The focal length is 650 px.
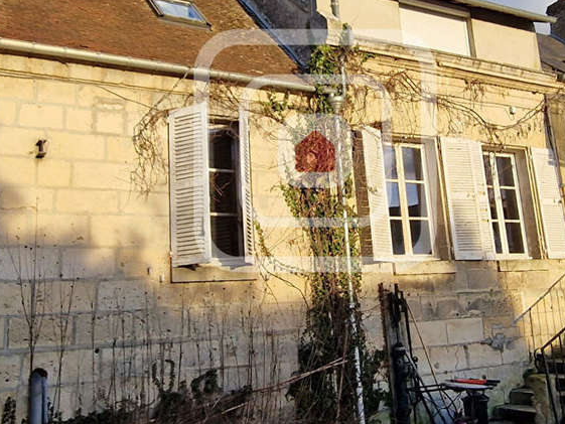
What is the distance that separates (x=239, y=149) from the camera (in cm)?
755

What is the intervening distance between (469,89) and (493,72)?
0.55 metres

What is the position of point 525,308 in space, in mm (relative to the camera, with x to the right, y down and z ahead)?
(3392, 1338, 9061)

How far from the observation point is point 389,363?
7888 millimetres

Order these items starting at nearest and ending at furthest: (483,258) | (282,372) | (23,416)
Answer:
(23,416) → (282,372) → (483,258)

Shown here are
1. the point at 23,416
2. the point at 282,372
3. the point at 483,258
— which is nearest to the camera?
the point at 23,416

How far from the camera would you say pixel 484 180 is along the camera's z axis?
358 inches

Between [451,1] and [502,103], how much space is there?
174 centimetres

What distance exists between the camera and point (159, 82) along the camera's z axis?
23.5 ft

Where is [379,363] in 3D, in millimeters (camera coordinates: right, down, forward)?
(1147, 1763, 7794)

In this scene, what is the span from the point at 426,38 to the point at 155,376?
605 cm

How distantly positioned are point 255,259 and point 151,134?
178 centimetres

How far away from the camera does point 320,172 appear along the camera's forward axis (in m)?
8.00

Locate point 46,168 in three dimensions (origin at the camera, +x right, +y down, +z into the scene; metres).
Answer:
(-2.31, -0.44, 6.48)

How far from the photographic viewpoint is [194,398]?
22.1 ft

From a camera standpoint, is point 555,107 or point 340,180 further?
point 555,107

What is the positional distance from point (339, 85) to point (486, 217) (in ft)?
9.14

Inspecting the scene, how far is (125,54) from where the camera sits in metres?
7.00

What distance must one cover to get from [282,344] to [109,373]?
188 cm

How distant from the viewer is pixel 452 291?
27.7 ft

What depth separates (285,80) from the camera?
782 centimetres

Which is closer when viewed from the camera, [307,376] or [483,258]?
[307,376]

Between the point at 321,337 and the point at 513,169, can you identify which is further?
the point at 513,169
